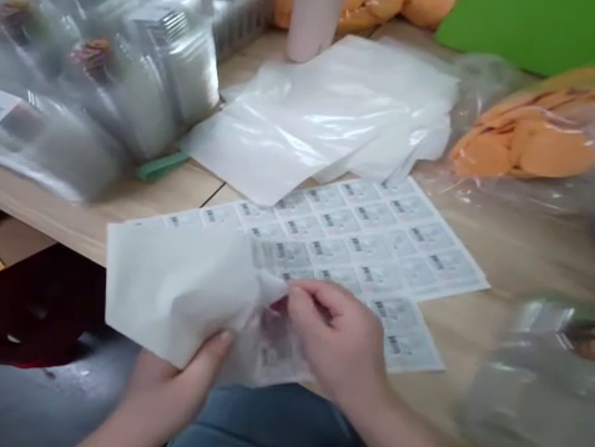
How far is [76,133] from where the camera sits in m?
0.303

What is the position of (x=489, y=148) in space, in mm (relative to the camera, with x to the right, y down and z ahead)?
(185, -103, 448)

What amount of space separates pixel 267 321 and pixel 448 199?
10.20 inches

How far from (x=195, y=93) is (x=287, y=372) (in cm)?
40.0

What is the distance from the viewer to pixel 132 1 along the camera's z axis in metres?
0.431

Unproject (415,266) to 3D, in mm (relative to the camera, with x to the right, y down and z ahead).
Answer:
(108, 54, 427)

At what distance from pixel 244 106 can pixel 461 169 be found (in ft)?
0.869

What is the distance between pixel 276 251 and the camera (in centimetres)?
39.9

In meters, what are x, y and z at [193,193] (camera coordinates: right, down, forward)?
(-0.118, -0.045, 0.422)

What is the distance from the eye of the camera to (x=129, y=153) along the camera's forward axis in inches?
15.55

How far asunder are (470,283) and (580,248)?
0.130 metres

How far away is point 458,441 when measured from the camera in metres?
0.362

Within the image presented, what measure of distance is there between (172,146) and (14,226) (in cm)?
29.3

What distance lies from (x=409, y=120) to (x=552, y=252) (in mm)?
228

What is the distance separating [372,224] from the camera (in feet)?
1.452

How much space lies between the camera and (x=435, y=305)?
1.351ft

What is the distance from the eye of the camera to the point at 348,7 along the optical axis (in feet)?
1.745

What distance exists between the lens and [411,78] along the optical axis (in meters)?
0.509
